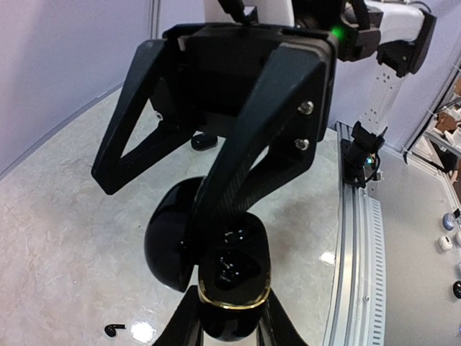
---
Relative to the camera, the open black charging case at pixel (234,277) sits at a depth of 7.0 centimeters.
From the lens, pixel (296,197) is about 51.5 centimeters away.
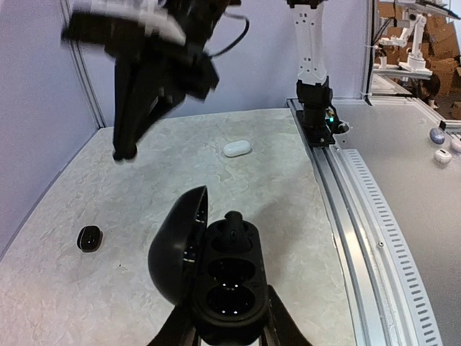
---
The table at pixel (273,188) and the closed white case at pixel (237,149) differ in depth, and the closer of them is the table.
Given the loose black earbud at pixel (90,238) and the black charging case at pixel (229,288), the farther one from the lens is the loose black earbud.
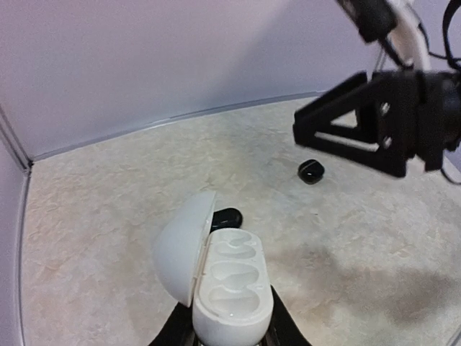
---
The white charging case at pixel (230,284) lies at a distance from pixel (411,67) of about 17.8 centimeters.
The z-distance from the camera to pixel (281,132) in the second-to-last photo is 64.2 centimeters.
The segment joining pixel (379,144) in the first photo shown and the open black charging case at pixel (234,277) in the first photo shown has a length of 61.8 centimeters.
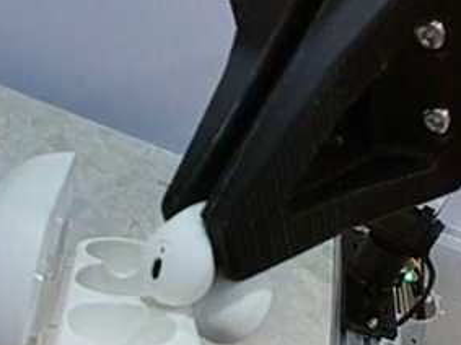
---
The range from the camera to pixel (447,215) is 86.7 centimeters.
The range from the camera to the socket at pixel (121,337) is 7.7 centimeters.
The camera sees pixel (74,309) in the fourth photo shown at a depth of 8.0 centimeters.
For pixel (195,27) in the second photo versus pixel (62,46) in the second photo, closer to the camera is pixel (195,27) in the second photo.
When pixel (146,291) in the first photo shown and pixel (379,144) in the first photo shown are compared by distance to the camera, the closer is pixel (146,291) in the first photo shown.
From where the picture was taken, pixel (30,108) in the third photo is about 41.6 centimeters away.
